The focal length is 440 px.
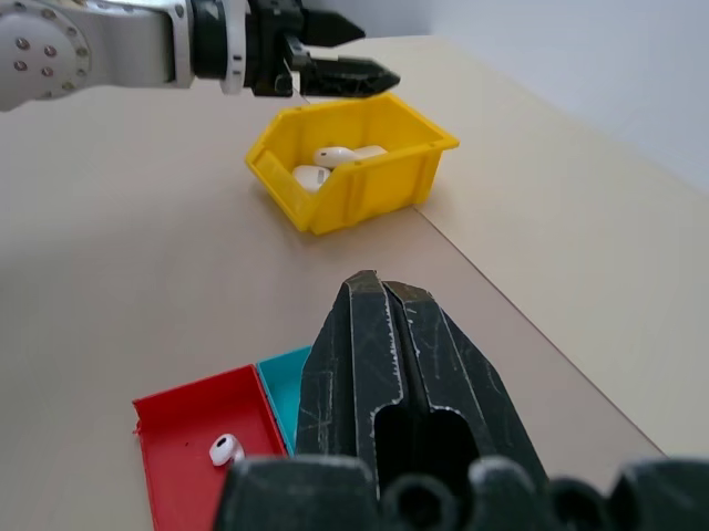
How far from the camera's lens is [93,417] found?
269mm

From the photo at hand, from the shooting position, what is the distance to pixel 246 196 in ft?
1.473

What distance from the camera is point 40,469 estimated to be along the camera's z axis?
0.245 m

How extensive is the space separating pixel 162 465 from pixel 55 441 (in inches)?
2.64

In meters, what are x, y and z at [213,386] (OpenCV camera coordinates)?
(-0.082, 0.074, 0.262)

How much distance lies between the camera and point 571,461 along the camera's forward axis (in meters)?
0.288

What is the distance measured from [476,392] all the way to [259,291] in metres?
0.311

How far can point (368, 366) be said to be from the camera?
6.3 centimetres

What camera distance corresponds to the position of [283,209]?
40.7 centimetres

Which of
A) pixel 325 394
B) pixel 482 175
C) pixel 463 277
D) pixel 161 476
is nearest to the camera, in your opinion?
pixel 325 394

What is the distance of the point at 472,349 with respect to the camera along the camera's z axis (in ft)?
0.229

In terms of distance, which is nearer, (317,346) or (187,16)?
(317,346)

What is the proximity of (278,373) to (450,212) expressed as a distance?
27.7cm

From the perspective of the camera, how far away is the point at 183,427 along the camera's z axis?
26.6 cm

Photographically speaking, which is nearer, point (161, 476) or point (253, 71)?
point (161, 476)

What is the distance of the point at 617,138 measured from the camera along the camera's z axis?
652mm

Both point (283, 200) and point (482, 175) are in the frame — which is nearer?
point (283, 200)

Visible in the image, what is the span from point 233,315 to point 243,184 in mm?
178

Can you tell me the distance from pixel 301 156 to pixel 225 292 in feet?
0.604

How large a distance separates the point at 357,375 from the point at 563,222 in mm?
491

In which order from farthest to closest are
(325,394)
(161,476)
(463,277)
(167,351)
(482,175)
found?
(482,175), (463,277), (167,351), (161,476), (325,394)

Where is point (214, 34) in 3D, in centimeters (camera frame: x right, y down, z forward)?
(-9.1, -15.5, 29.4)

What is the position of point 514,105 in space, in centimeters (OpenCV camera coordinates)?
(27.2, -26.2, 71.9)
